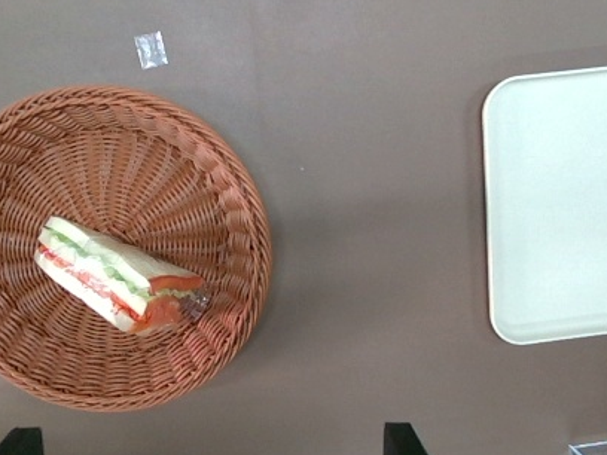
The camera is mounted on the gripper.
How far ahead, along the approach direction, is the sandwich from the gripper fingers? Tell me briefly. -> Looks like 295 millimeters.
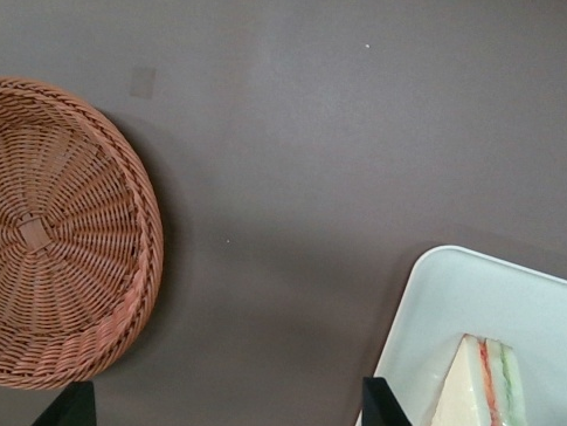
How far ahead, along the approach direction, is the basket near x=23, y=231 from the gripper fingers? Tell me briefly. -> Looks like 305 millimeters.
